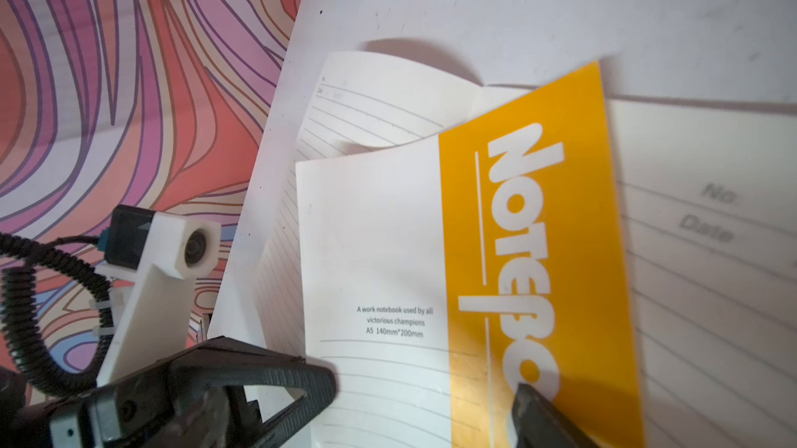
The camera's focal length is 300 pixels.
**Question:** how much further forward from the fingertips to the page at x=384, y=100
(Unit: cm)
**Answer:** Still 12.6 centimeters.

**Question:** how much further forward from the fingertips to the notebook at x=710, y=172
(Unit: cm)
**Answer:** Still 1.4 centimeters.

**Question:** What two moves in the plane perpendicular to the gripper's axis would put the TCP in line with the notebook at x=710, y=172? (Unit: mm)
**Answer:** Shift 87 millimeters right and 67 millimeters up.

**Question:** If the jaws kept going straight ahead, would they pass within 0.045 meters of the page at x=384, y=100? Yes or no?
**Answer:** no

